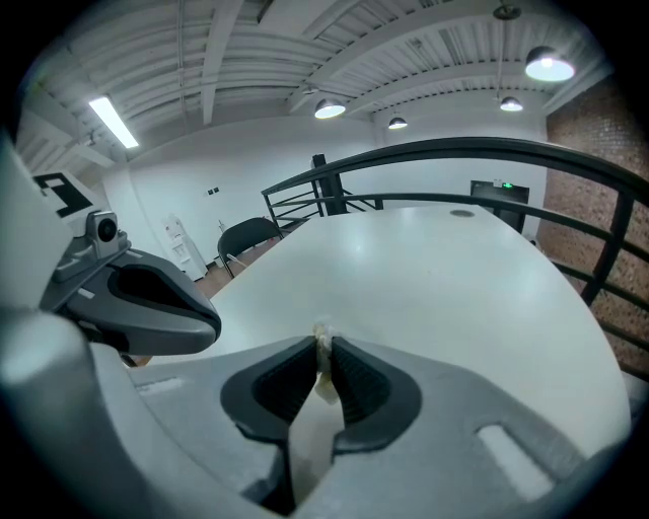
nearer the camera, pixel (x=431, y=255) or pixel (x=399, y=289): pixel (x=399, y=289)
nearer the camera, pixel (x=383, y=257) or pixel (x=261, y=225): pixel (x=383, y=257)
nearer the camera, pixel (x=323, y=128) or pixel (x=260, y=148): pixel (x=260, y=148)
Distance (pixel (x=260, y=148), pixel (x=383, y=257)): 3.564 m
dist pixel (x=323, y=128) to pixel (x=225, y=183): 2.856 m
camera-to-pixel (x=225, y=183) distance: 2.397 m
